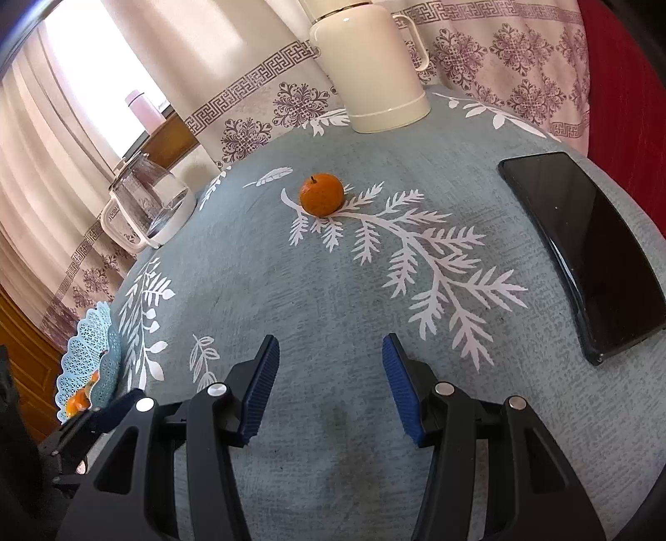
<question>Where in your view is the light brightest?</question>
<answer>It is brightest at the window in the upper left.</answer>
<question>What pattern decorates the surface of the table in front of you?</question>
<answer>White leafy branches</answer>
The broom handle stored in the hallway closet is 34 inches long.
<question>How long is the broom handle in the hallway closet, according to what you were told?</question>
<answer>34 inches</answer>
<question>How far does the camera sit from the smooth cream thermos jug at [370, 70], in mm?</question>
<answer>239 millimetres</answer>
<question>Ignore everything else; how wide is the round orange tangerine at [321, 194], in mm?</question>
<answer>41 millimetres</answer>
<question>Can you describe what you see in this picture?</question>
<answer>Two dark gripper fingers with blue pads reach over a grey, leaf-patterned table holding an orange fruit, a black phone, a cream jug, a clear pitcher and a light blue basket, with patterned curtains behind.</answer>
